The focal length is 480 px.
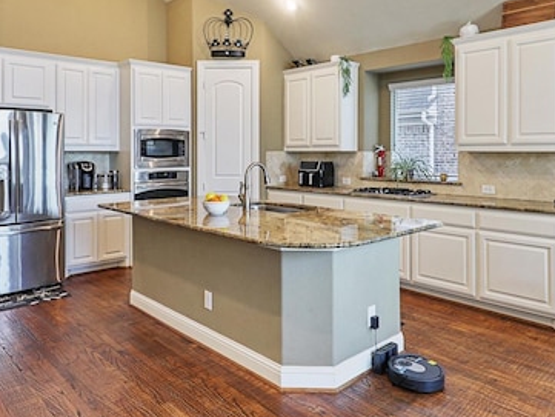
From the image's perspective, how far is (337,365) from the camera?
2756 millimetres

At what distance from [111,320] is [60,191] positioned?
4.99 ft

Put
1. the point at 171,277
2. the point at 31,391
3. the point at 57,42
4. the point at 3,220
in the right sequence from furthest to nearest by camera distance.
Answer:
the point at 57,42, the point at 3,220, the point at 171,277, the point at 31,391

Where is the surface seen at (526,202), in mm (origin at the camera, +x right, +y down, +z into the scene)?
(2043, -70, 4024)

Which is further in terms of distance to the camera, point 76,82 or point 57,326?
point 76,82

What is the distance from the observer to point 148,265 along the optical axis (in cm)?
385

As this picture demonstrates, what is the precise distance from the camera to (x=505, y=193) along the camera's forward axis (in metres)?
4.33

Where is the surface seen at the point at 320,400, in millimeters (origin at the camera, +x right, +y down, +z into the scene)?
(218, 968, 2641)

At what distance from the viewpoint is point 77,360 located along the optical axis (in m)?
3.09

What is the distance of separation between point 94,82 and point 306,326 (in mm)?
3785

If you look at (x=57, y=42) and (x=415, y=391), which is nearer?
(x=415, y=391)

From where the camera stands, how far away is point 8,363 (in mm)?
3050

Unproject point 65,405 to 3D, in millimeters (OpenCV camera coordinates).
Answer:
(-1077, 978, 2584)

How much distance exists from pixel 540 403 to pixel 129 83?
4489mm

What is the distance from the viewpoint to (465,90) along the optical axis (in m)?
4.12

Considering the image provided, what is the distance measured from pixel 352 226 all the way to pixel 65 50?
4.27m

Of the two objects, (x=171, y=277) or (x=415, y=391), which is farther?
(x=171, y=277)

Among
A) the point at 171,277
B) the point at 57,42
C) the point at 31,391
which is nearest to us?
the point at 31,391

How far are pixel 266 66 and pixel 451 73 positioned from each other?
2257 millimetres

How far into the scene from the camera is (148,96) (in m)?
5.20

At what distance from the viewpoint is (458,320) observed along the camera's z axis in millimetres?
3849

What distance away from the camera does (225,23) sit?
5.59m

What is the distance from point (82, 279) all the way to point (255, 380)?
9.10ft
